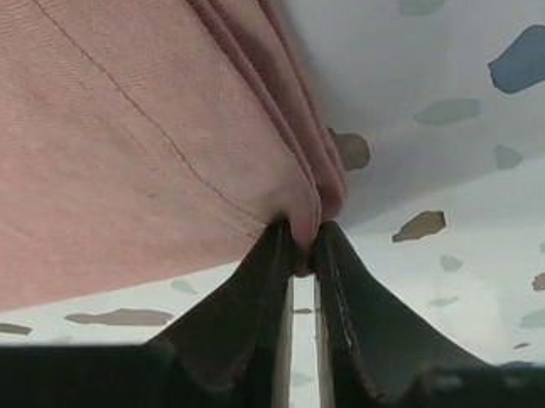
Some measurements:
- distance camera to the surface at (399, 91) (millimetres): 114
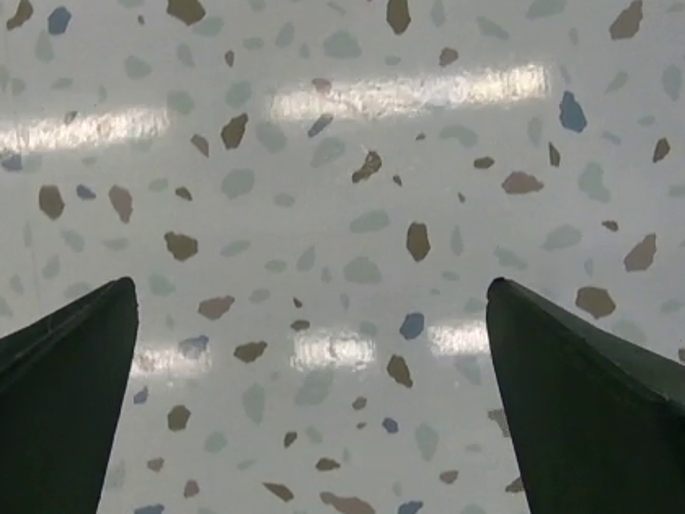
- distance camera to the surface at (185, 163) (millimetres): 343
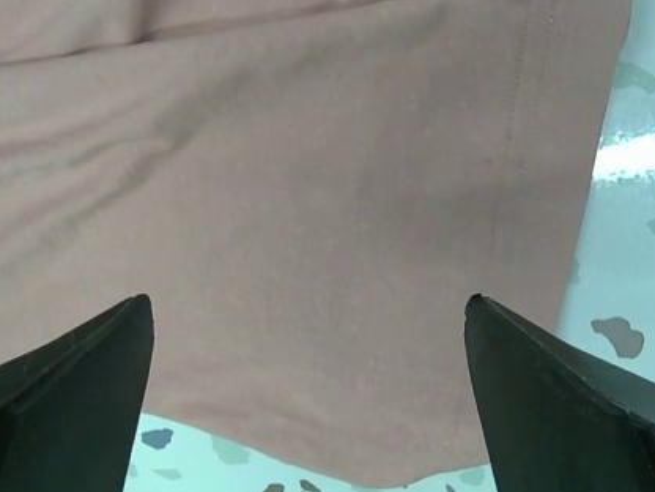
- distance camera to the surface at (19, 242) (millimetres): 271
